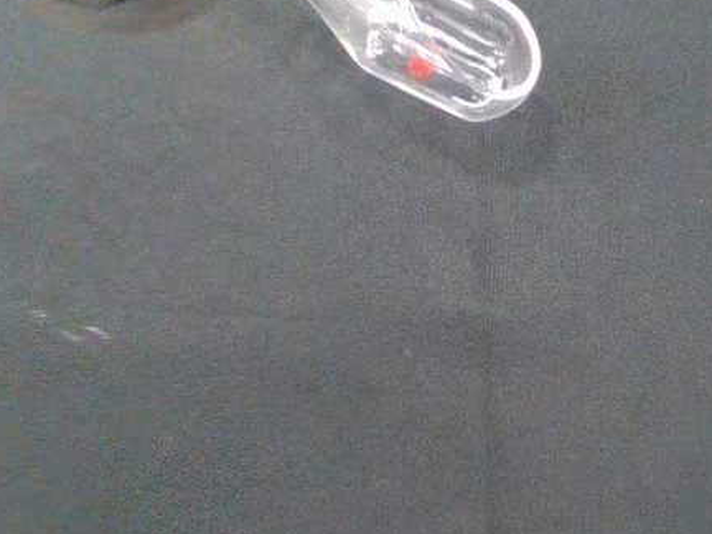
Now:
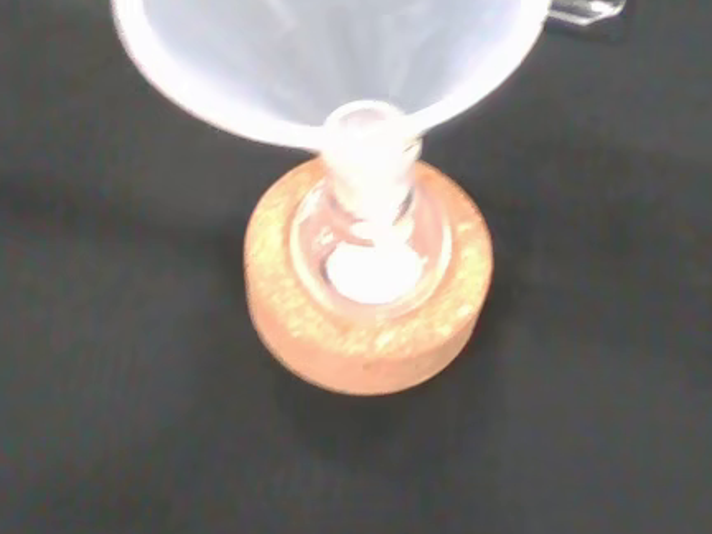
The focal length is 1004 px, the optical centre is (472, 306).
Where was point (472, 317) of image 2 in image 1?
out of view
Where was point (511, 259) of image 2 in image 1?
out of view
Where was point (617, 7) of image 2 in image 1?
out of view
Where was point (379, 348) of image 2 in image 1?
out of view
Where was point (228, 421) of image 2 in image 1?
out of view
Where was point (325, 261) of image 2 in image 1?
out of view
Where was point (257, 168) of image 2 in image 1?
out of view
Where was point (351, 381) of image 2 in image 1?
out of view
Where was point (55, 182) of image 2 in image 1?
out of view
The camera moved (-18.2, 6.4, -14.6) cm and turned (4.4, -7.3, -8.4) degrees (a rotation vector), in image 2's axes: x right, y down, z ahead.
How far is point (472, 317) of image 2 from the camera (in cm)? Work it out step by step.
Match in image 1: out of view, so can't triangulate
Depth by eye: about 32.1 cm
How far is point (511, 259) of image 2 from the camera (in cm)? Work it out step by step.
Match in image 1: out of view, so can't triangulate
Depth by eye: about 36.6 cm
